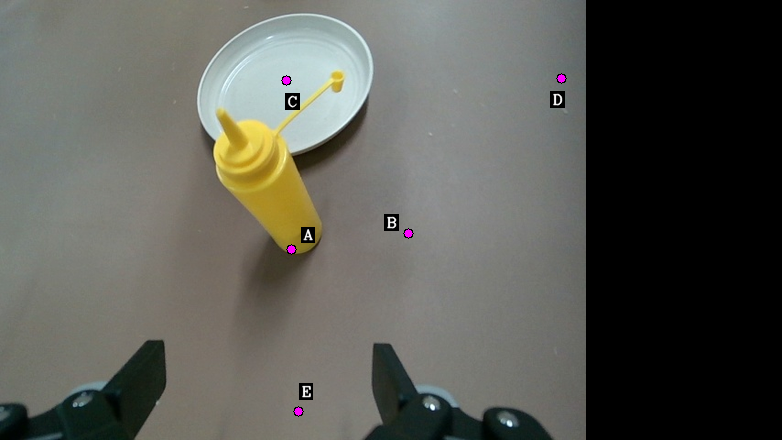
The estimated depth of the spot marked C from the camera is 41.0 centimetres.
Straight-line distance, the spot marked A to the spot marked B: 10.5 centimetres.
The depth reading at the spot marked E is 28.0 centimetres.
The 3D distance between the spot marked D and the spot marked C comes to 28.0 centimetres.
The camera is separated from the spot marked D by 34.3 centimetres.
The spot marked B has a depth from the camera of 31.8 centimetres.
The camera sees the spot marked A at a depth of 31.9 centimetres.
